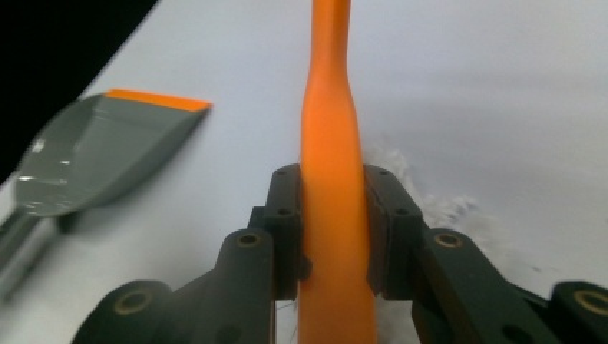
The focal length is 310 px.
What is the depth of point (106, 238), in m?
0.252
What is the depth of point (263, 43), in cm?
29.8
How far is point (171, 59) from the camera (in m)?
0.355
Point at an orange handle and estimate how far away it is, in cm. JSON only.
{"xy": [336, 320], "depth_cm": 7.7}
